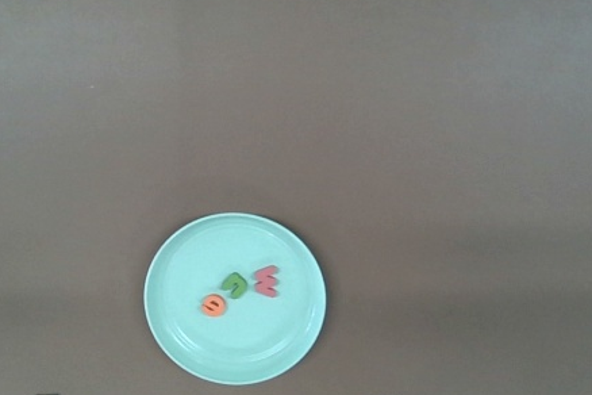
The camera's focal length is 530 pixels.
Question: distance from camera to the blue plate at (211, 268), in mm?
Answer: 583

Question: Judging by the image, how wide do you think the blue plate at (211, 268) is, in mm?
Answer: 197

